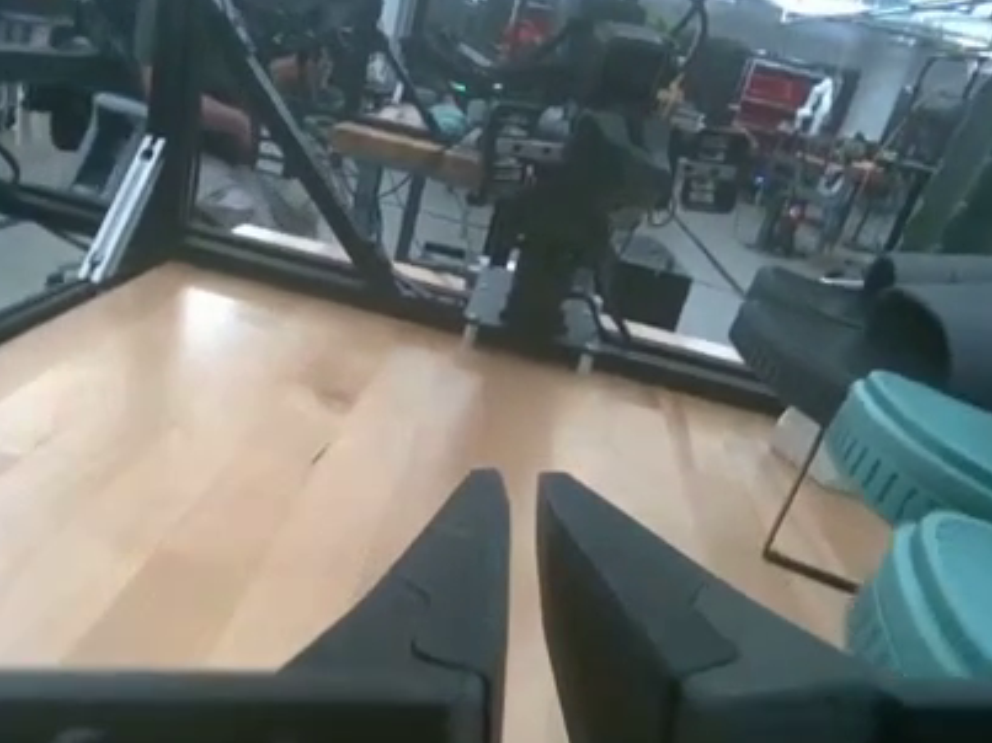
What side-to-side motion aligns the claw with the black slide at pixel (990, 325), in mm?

176 to the right

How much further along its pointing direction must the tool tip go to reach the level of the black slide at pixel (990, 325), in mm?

158

